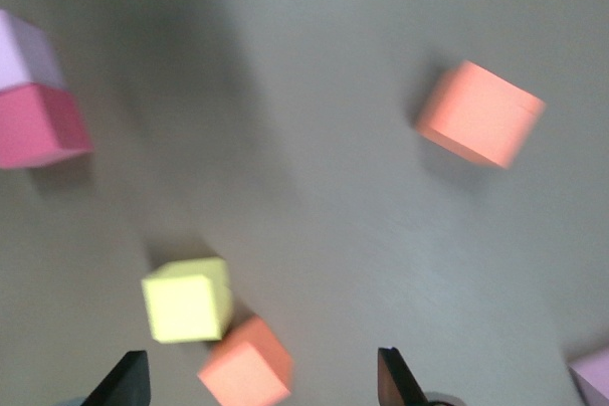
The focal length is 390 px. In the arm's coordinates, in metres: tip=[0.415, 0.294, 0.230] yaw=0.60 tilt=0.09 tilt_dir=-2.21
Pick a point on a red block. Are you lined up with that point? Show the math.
Red block: pixel (245, 373)
Spot straight below the gripper: (297, 236)
Error right in the image ≈ -0.044 m
Error up in the image ≈ -0.116 m
Image right, in the arm's axes = (cos(yaw), sin(yaw)) = (cos(0.60), sin(0.60)) = (0.825, 0.565)
Image up, in the arm's axes = (-sin(yaw), cos(yaw)) = (-0.565, 0.825)
Move = error right × image right + error up × image up = -0.044 × (0.825, 0.565) + (-0.116) × (-0.565, 0.825) = (0.029, -0.121) m
Goal = tip + move = (0.415, 0.294) + (0.029, -0.121) = (0.444, 0.173) m
Length of the move = √(0.029² + (-0.121)²) = 0.124 m
Lined up (within 0.02 m)? 0.124 ≥ 0.02, so no
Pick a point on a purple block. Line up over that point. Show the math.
Purple block: pixel (9, 51)
Spot straight below the gripper: (297, 236)
Error right in the image ≈ -0.243 m
Error up in the image ≈ 0.172 m
Image right, in the arm's axes = (cos(yaw), sin(yaw)) = (cos(0.60), sin(0.60)) = (0.825, 0.565)
Image up, in the arm's axes = (-sin(yaw), cos(yaw)) = (-0.565, 0.825)
Move = error right × image right + error up × image up = -0.243 × (0.825, 0.565) + 0.172 × (-0.565, 0.825) = (-0.298, 0.005) m
Goal = tip + move = (0.415, 0.294) + (-0.298, 0.005) = (0.117, 0.299) m
Length of the move = √((-0.298)² + 0.005²) = 0.298 m
Lined up already (within 0.02 m)? 0.298 ≥ 0.02, so no
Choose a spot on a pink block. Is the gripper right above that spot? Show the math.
Pink block: pixel (31, 125)
Spot straight below the gripper: (297, 236)
Error right in the image ≈ -0.229 m
Error up in the image ≈ 0.110 m
Image right, in the arm's axes = (cos(yaw), sin(yaw)) = (cos(0.60), sin(0.60)) = (0.825, 0.565)
Image up, in the arm's axes = (-sin(yaw), cos(yaw)) = (-0.565, 0.825)
Move = error right × image right + error up × image up = -0.229 × (0.825, 0.565) + 0.110 × (-0.565, 0.825) = (-0.251, -0.039) m
Goal = tip + move = (0.415, 0.294) + (-0.251, -0.039) = (0.164, 0.255) m
Length of the move = √((-0.251)² + (-0.039)²) = 0.254 m
Lined up (within 0.02 m)? 0.254 ≥ 0.02, so no
